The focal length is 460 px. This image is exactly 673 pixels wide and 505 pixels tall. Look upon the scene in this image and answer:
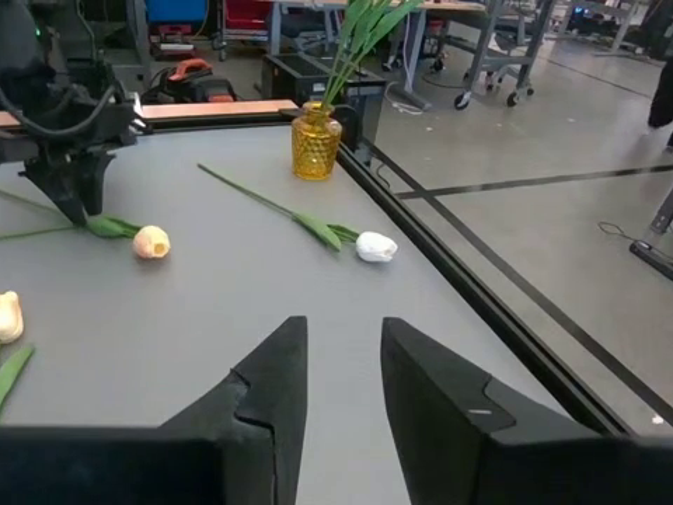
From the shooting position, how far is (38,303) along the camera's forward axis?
0.395 metres

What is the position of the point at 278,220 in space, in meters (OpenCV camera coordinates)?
(-0.073, -0.039, 0.559)

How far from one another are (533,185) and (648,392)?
4.804 feet

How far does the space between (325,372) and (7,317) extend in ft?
0.882

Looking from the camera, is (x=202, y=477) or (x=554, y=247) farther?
(x=554, y=247)

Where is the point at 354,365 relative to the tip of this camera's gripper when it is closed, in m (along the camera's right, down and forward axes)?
(0.012, 0.079, 0.283)

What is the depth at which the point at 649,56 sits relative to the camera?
5.969 meters

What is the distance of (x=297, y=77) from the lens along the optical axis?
7.260 ft

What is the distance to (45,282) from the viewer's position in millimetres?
419

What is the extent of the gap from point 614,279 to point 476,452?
2.341 metres

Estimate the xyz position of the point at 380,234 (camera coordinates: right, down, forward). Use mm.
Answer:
(49, -20, 517)

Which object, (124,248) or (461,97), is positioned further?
(461,97)

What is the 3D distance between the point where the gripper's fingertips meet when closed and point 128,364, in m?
0.313

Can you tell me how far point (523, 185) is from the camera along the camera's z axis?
2.723 metres

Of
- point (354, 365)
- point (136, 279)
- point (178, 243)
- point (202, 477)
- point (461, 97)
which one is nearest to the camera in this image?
point (202, 477)

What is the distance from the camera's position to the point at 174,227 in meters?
0.519

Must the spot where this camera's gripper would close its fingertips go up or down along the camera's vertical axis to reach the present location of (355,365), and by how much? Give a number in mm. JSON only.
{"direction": "down", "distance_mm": 79}

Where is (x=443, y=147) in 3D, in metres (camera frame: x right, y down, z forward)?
(0.705, -0.693, 3.045)

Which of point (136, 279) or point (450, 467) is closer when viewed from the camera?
point (450, 467)

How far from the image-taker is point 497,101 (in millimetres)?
4000

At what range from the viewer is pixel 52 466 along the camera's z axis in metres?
0.033

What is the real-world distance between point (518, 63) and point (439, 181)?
1804 mm

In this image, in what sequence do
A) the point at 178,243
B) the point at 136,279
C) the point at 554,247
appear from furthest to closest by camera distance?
the point at 554,247 > the point at 178,243 > the point at 136,279

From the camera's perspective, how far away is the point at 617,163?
3197 mm

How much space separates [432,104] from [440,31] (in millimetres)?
649

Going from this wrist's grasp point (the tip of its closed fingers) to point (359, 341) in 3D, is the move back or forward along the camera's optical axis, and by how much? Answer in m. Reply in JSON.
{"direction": "forward", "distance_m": 0.306}

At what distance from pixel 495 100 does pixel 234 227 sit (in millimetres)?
4023
